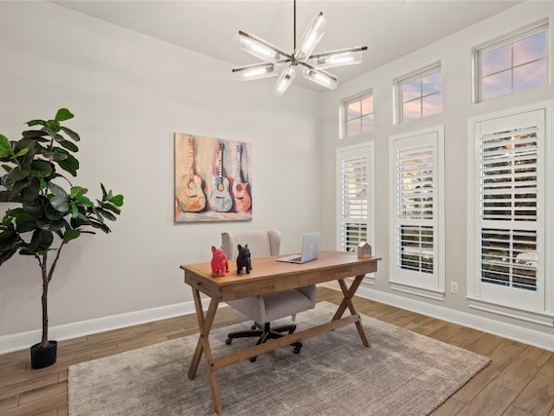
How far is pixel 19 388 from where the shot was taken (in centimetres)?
208

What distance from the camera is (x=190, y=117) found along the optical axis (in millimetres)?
3607

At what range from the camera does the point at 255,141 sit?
4.18 meters

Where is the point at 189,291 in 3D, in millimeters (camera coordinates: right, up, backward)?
(-1050, -1000, -3624)

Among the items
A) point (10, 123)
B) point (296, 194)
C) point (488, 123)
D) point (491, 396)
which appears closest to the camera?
point (491, 396)

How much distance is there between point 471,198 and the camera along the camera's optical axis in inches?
127

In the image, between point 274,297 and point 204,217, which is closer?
point 274,297

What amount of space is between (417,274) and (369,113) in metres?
2.30

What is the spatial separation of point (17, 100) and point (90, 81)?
635 millimetres

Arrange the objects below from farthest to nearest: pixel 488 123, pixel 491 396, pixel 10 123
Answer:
pixel 488 123
pixel 10 123
pixel 491 396

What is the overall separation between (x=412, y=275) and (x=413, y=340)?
1.07 meters

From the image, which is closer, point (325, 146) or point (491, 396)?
point (491, 396)

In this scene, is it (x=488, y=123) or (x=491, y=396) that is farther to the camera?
(x=488, y=123)

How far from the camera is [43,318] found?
2367mm

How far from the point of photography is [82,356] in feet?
8.28

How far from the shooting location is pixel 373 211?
4213 mm

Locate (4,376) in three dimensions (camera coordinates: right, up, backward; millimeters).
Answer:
(-2017, -1245, -2217)

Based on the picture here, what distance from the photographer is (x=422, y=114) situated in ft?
12.3

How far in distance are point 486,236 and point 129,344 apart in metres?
3.61

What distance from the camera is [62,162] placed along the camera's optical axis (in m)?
2.40

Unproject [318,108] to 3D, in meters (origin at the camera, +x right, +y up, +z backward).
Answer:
(0.68, 1.62, -5.00)

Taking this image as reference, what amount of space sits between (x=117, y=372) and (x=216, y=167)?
234cm

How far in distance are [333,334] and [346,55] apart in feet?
8.03
